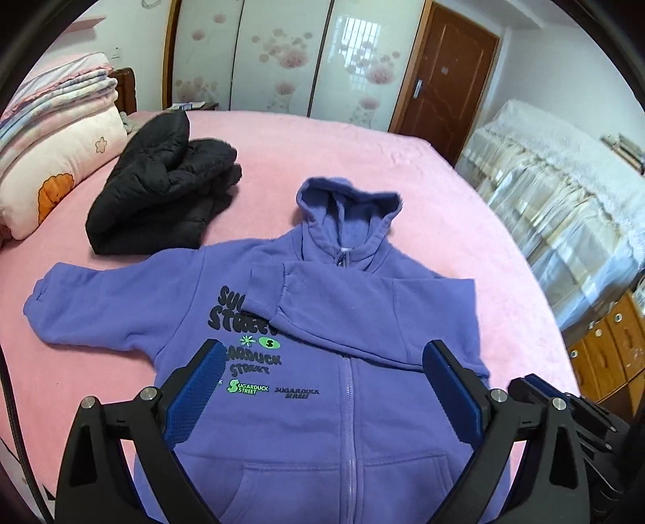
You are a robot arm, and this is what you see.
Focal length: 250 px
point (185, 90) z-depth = 147.5 centimetres
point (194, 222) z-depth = 36.6 centimetres
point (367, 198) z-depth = 49.0 centimetres
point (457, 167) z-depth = 165.0 centimetres
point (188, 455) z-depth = 18.5 centimetres
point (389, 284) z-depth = 40.9 centimetres
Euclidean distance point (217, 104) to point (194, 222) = 193.7 centimetres
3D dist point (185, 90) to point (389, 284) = 232.9 centimetres
